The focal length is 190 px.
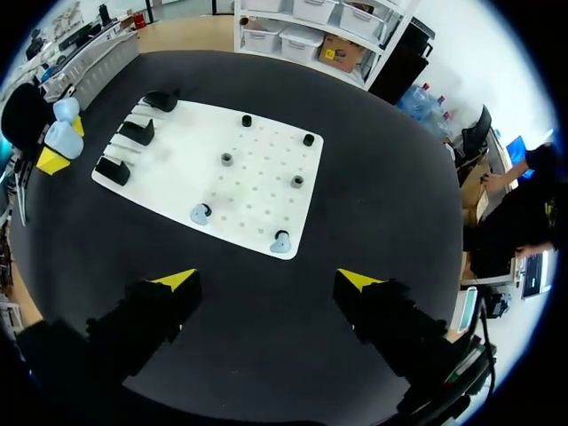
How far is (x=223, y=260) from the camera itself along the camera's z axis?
0.584 feet

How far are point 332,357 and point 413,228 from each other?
0.201 m

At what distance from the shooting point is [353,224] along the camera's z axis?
0.205m

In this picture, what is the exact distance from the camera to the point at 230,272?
0.175m

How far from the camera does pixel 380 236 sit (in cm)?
20.4

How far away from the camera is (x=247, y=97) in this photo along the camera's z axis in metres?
0.242

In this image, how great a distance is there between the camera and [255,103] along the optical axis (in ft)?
0.786

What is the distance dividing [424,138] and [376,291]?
389mm

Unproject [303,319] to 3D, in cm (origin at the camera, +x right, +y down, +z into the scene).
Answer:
(3.1, 11.7, 16.8)

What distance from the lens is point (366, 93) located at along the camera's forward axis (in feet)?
0.939

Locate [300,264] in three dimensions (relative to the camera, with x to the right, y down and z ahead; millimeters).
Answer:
(28, 60, 185)

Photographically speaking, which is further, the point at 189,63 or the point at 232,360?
the point at 189,63

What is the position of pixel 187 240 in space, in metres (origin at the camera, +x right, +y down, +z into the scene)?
(-0.088, 0.034, 0.179)

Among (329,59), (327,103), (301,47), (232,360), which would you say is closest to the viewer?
(232,360)

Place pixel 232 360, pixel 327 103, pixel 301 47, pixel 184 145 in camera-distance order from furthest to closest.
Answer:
pixel 301 47
pixel 327 103
pixel 184 145
pixel 232 360

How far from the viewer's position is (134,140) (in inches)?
7.20

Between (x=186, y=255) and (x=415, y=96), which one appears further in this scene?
(x=415, y=96)

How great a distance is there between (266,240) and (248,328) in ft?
0.313

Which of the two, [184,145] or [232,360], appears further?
[184,145]

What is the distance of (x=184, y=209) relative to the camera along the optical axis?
0.182m

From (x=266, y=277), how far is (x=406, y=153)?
296 mm

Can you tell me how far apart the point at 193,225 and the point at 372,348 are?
26.0 cm

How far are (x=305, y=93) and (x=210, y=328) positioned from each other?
0.344m
